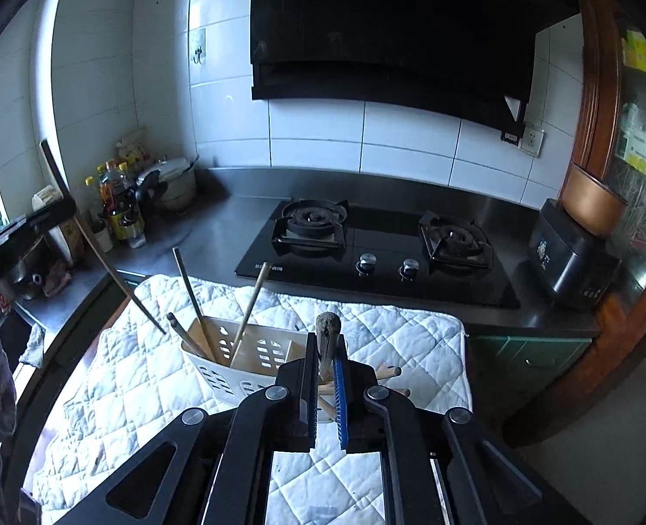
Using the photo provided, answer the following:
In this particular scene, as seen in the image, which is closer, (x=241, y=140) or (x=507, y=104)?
(x=507, y=104)

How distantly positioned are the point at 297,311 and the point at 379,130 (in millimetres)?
658

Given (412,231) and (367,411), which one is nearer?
(367,411)

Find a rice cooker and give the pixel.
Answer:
(573, 257)

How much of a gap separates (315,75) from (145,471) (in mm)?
893

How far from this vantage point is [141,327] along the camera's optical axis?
17.99 inches

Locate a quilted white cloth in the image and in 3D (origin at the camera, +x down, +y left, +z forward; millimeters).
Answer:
[391,326], at (121, -130, 484)

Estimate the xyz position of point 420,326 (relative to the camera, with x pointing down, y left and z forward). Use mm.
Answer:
(122, -189, 481)

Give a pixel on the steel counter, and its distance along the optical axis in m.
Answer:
(219, 222), 0.841 m

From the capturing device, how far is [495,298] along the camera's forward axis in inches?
22.80

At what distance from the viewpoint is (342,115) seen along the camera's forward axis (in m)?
0.794

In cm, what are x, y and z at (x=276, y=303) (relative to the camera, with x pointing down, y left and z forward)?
(8.3, 9.3, 52.6)

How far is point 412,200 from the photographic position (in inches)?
35.74

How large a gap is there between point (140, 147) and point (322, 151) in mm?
811

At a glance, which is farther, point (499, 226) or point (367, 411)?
point (499, 226)

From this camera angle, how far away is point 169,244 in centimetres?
73.5

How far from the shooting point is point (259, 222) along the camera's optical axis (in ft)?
2.741

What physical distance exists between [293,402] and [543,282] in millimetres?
835

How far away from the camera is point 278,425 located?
65mm

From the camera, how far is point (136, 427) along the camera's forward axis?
0.951ft

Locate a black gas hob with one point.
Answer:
(378, 249)

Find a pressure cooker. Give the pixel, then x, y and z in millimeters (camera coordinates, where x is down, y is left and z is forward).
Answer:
[175,179], at (-301, 524, 820)

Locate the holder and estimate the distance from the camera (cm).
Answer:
(253, 357), 34.2 cm
